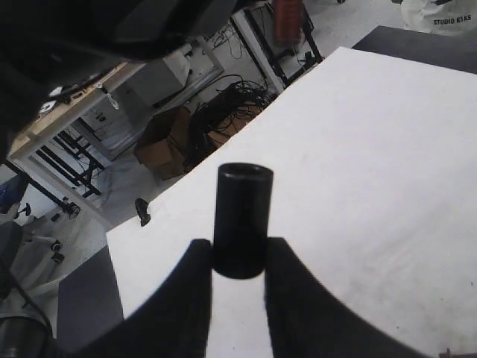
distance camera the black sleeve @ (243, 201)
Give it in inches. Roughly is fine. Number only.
4
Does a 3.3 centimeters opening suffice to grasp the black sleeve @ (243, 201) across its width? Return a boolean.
true
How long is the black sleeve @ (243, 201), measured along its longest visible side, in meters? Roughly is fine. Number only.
0.04
